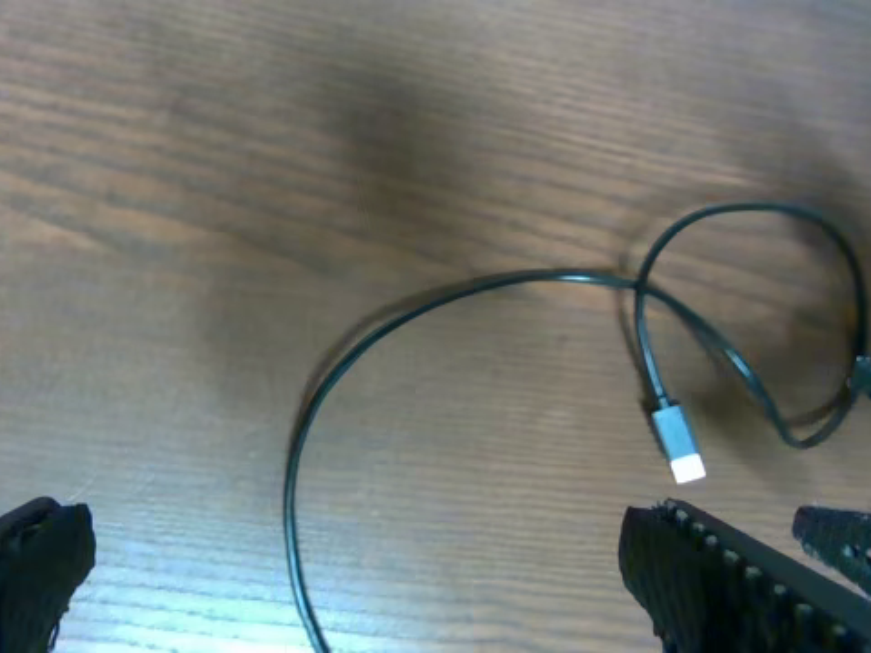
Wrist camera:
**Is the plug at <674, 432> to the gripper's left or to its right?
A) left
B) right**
B

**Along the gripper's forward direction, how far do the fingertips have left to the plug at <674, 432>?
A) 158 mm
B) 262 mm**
A

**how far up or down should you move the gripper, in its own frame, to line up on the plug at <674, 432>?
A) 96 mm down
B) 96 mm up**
A

